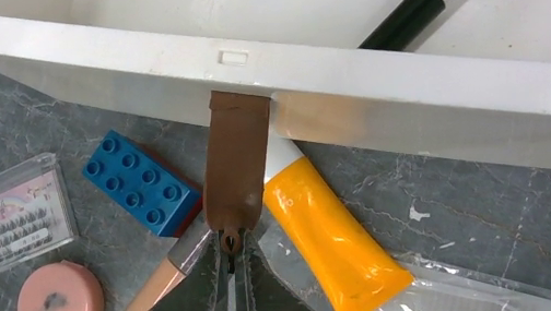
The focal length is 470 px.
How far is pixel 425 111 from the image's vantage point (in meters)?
0.14

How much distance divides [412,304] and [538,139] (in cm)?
13.4

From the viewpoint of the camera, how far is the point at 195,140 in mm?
301

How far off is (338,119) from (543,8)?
0.358ft

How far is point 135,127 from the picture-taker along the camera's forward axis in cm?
31.0

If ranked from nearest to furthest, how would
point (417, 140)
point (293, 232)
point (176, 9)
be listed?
point (417, 140) → point (176, 9) → point (293, 232)

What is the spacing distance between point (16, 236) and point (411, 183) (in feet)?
0.85

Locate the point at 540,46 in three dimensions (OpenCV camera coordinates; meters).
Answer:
(0.108, -0.045, 0.206)

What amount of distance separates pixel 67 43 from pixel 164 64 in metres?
0.04

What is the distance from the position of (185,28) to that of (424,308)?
0.631ft

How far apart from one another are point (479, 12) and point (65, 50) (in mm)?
167

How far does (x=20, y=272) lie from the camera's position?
0.30 metres

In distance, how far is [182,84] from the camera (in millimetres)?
156

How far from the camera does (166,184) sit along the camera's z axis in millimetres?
254

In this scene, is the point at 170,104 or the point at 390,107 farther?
the point at 170,104

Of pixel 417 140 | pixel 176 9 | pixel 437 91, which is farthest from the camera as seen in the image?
pixel 176 9

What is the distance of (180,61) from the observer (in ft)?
0.48

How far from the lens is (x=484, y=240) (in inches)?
10.22

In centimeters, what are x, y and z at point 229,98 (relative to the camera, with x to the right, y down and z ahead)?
(-1.6, -1.8, 15.6)

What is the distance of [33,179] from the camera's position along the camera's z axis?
12.38 inches

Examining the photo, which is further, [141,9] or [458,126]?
[141,9]

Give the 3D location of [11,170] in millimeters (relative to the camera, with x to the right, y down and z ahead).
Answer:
(-180, 10, 307)
